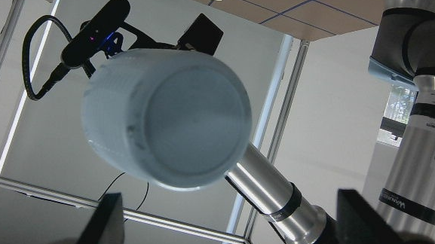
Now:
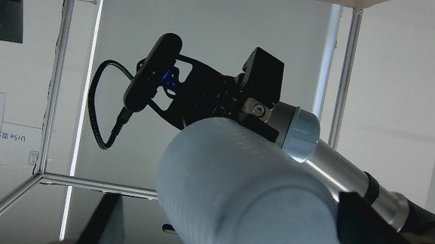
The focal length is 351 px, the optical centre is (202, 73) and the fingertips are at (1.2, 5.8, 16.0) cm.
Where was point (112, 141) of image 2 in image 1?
[43, 93]
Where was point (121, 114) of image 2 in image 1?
[57, 69]
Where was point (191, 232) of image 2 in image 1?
[105, 131]
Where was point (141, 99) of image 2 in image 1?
[79, 57]
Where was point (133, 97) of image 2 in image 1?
[71, 52]
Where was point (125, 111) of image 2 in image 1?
[61, 67]
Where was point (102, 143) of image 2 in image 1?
[33, 94]
